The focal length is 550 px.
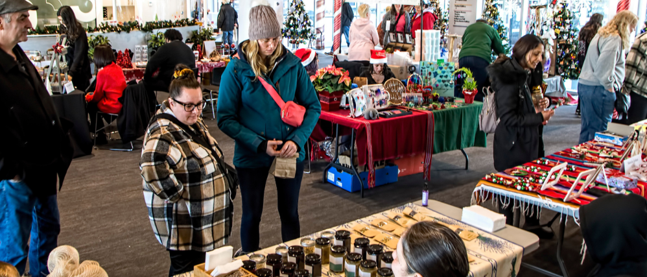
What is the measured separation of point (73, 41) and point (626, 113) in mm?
6062

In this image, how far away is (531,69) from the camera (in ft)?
11.0

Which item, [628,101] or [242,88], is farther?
[628,101]

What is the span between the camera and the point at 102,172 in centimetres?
506

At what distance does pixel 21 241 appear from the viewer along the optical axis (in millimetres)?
2466

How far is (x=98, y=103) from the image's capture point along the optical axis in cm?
578

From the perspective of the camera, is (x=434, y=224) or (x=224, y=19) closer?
(x=434, y=224)

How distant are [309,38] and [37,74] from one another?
1162 cm

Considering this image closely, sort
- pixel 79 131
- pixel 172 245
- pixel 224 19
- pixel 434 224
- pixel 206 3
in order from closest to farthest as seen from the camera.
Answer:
pixel 434 224
pixel 172 245
pixel 79 131
pixel 224 19
pixel 206 3

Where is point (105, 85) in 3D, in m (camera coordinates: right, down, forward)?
(-2.28, -0.55, 5.72)

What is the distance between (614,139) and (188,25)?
820cm

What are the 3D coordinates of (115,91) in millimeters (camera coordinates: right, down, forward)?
(-2197, -494, 5766)

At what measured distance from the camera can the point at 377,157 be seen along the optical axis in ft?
14.5

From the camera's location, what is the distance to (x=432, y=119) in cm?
466

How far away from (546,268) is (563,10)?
6510 mm

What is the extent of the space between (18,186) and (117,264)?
1003 millimetres

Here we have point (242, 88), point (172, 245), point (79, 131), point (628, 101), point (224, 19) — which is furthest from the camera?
point (224, 19)

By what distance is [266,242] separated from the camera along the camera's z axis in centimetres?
359

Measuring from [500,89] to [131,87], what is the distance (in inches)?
148

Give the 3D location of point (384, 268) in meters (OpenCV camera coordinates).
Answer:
(0.20, 0.42, 1.79)

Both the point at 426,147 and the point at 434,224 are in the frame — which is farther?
the point at 426,147

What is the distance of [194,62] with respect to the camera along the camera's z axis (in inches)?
246

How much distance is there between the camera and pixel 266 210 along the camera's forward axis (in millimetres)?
4182
